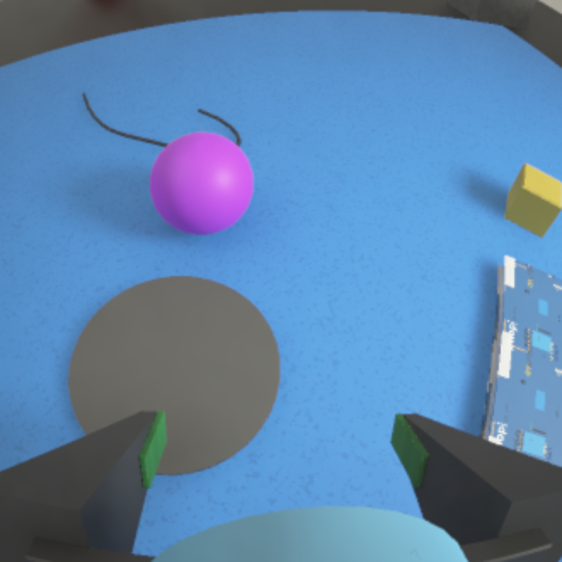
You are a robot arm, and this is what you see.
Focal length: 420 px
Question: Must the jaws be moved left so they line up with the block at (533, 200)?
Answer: No

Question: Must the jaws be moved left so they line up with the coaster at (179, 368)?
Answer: Yes

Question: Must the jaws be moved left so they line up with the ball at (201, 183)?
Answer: Yes

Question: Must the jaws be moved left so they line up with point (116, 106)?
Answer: Yes

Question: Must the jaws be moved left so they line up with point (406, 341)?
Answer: No

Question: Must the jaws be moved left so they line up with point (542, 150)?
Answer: No

